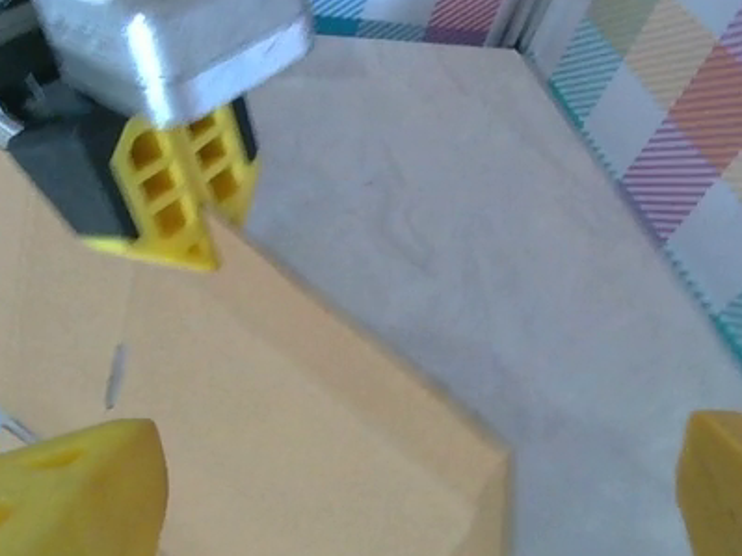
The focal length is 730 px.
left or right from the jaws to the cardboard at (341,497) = left
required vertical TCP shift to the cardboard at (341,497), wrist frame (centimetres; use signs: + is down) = 12.8
